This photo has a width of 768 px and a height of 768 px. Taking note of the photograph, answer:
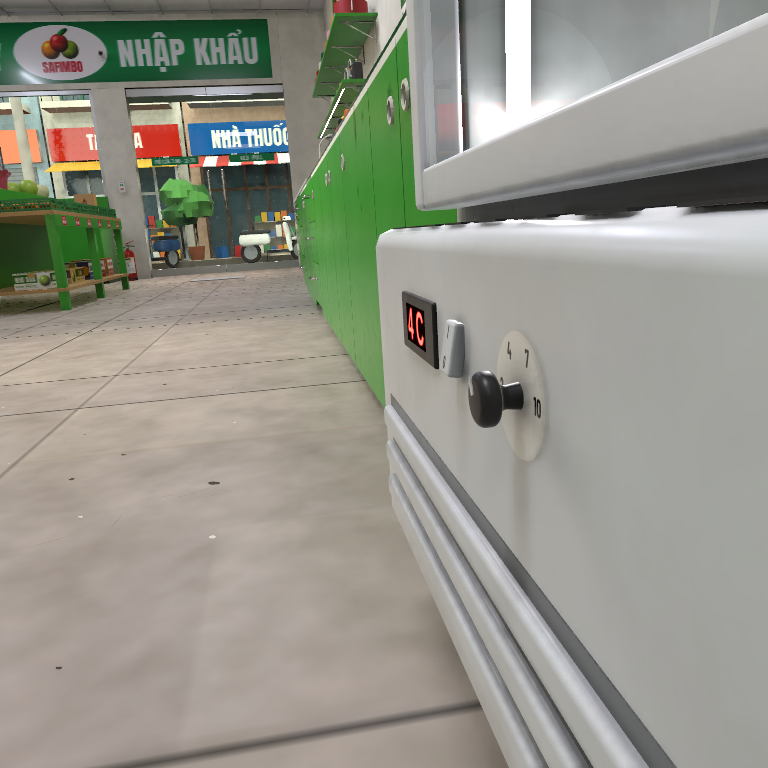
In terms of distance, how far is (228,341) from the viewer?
2803 mm

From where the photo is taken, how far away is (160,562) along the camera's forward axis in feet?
2.906

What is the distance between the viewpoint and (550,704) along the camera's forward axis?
269 millimetres

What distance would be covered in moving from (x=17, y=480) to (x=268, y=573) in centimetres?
69.1

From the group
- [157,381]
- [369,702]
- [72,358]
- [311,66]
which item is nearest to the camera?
[369,702]

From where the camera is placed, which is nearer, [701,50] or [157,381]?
[701,50]

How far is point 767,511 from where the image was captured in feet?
0.443

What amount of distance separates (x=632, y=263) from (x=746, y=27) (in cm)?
7.6

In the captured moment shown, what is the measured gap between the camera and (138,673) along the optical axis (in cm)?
65.8

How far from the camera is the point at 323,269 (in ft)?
9.485

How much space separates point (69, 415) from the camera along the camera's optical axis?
1.711 meters

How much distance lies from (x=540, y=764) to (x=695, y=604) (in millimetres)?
163

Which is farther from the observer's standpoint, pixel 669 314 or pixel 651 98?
pixel 651 98

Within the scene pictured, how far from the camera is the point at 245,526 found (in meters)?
0.980

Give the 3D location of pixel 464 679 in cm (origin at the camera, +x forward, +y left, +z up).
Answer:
(61.9, -7.7, -28.4)

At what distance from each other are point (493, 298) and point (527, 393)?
54mm

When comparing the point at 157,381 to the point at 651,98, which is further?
the point at 157,381

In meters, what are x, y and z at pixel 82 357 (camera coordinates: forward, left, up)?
(2.627, 1.230, 0.108)

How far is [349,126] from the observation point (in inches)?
61.60

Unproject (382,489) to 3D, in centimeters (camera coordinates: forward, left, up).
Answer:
(108.8, 0.3, -17.8)

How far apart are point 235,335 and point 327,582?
7.528ft

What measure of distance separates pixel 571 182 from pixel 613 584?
18.9cm

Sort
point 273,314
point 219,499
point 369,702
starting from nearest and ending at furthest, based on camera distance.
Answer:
point 369,702 < point 219,499 < point 273,314
